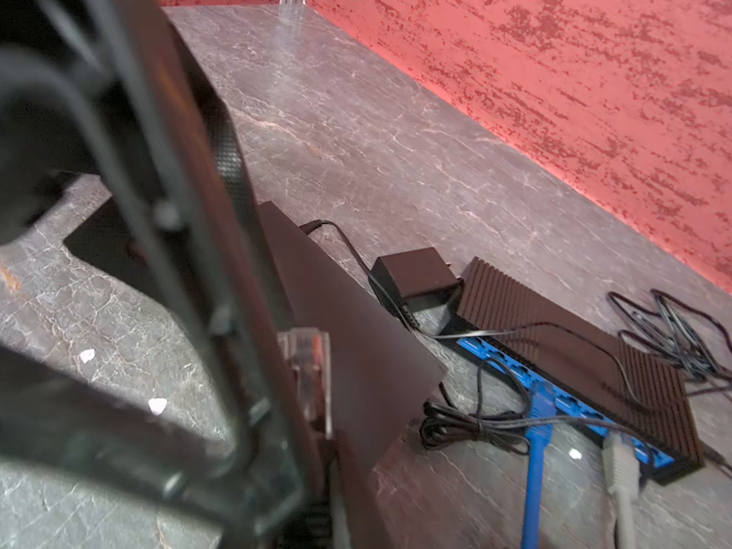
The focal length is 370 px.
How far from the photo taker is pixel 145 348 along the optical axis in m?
0.198

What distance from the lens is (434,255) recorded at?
0.289m

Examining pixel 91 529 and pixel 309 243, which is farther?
pixel 309 243

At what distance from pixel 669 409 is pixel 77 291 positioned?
0.359m

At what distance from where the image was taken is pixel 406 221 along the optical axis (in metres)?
0.344

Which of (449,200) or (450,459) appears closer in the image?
(450,459)

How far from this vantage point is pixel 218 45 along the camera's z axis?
45.1 centimetres

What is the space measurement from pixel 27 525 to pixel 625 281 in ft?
1.486

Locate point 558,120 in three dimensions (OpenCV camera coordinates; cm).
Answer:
(22.2, -17.3, 48.2)

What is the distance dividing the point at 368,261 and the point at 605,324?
195 mm

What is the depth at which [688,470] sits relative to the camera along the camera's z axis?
24.7 centimetres

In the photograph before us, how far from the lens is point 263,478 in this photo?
0.200 feet

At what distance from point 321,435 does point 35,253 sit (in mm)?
241

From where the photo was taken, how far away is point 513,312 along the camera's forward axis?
27.3cm

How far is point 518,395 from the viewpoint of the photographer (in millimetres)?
271

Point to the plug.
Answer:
(304, 376)

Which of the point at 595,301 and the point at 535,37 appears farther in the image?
the point at 535,37

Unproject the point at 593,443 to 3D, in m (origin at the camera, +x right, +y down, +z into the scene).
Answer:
(0.134, 0.095, 0.268)
